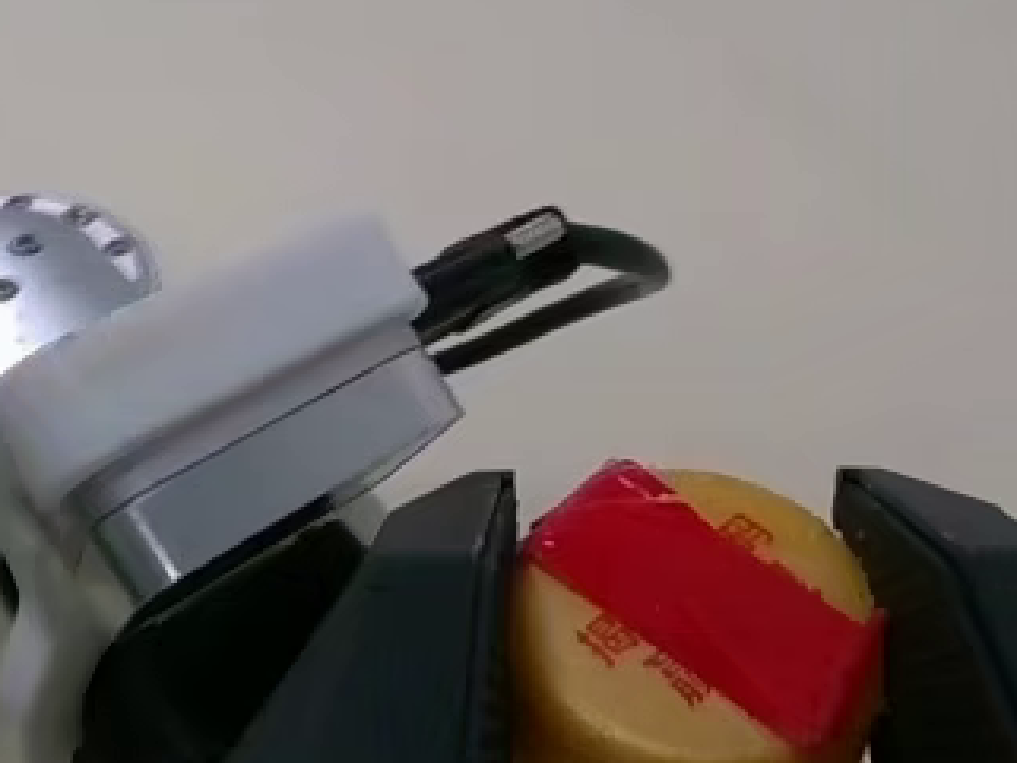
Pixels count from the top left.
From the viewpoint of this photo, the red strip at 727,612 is 9 cm away.
